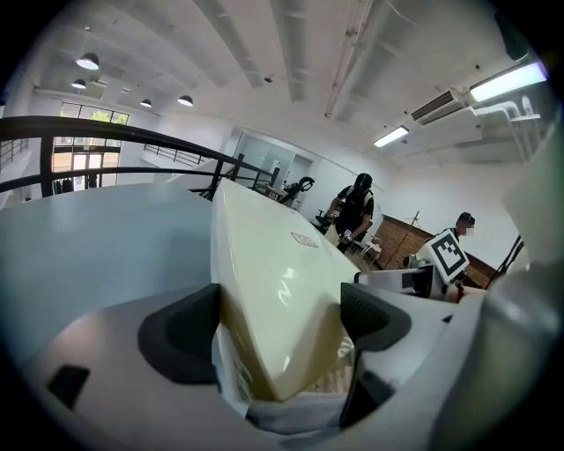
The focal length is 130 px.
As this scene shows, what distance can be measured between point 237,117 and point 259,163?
215.3cm

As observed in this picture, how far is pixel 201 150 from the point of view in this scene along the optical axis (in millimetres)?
935

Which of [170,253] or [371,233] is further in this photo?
[371,233]

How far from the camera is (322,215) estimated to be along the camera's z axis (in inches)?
165.81

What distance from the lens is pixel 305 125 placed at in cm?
356.1

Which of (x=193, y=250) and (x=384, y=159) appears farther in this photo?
(x=384, y=159)

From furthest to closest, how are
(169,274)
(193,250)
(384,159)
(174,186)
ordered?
(384,159), (174,186), (193,250), (169,274)

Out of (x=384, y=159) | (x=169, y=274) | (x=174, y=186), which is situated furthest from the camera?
(x=384, y=159)

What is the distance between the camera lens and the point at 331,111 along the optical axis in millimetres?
2937

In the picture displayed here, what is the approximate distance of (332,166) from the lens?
409.9 cm

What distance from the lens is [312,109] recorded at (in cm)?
333.1

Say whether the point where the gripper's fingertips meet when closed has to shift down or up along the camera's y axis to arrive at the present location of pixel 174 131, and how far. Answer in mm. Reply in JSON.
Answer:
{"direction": "up", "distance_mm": 3779}

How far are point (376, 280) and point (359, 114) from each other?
14.046 feet

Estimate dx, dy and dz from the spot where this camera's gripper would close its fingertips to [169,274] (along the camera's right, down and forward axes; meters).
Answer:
(-0.244, 0.052, 0.106)

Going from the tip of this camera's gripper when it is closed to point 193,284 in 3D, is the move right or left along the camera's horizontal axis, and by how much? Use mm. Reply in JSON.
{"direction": "left", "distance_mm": 197}

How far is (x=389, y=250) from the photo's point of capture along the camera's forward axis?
3.152m

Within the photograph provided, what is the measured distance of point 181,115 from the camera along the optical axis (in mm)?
3601

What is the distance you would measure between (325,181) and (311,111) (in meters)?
2.308

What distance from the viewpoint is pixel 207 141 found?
4011 mm

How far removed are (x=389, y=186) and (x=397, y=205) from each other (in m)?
0.774

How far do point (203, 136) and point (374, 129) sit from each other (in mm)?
5651

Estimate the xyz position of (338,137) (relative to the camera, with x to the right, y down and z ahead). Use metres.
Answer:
(1.702, -2.666, 3.523)

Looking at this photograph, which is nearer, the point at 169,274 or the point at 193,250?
the point at 169,274

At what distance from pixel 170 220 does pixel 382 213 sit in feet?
16.565

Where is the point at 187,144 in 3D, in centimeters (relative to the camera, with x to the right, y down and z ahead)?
(-71.3, -59.2, 76.9)

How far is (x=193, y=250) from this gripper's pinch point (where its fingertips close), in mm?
323

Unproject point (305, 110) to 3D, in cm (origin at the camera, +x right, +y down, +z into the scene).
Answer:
(67.3, -353.9, 337.8)
